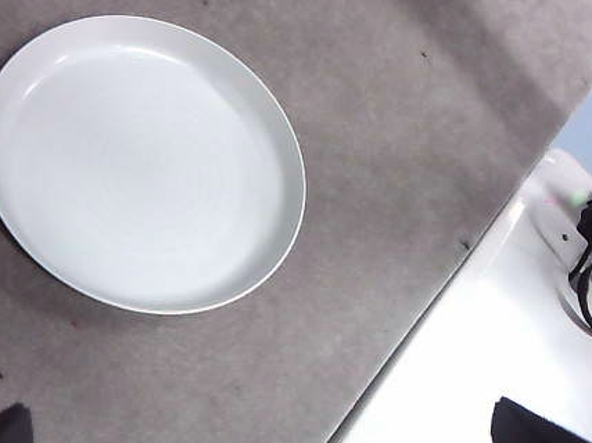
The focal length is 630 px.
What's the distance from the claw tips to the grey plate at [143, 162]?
27.5 cm.
